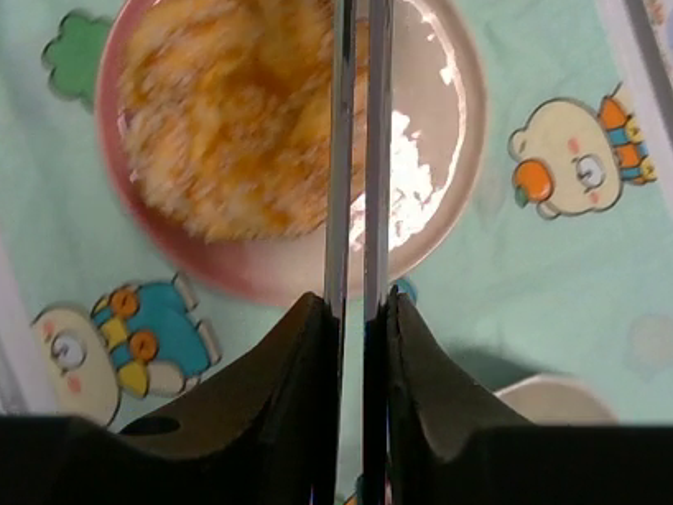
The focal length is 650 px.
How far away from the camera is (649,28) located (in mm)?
370

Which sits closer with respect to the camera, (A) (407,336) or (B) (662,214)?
(A) (407,336)

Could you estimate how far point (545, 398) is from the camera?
0.883ft

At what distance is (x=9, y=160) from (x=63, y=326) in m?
0.091

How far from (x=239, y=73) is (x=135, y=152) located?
0.054 m

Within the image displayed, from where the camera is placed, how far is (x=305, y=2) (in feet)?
0.880

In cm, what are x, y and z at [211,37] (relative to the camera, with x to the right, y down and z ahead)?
(-5.1, -8.8, 26.5)

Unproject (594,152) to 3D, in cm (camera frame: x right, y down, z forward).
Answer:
(15.3, -6.0, 37.0)

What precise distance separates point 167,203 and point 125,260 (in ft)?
0.317

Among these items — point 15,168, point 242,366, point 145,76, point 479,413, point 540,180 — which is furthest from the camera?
point 540,180

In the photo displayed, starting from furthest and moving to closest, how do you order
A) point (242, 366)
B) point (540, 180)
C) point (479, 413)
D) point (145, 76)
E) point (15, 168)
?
1. point (540, 180)
2. point (15, 168)
3. point (145, 76)
4. point (242, 366)
5. point (479, 413)

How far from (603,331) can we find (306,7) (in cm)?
25.2

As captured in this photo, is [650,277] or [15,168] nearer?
[15,168]

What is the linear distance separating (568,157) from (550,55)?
6.1 centimetres

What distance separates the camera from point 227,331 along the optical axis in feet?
1.168

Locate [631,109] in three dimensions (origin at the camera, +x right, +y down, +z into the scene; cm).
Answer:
(17.7, -8.6, 37.1)

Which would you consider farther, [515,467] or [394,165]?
[394,165]

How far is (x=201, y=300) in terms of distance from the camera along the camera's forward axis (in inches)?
13.95

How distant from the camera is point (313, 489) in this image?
0.367 ft

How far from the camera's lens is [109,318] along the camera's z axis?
351 millimetres

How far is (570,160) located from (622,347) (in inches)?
4.62

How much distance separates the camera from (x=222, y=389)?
3.61 inches

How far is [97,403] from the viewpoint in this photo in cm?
35.3
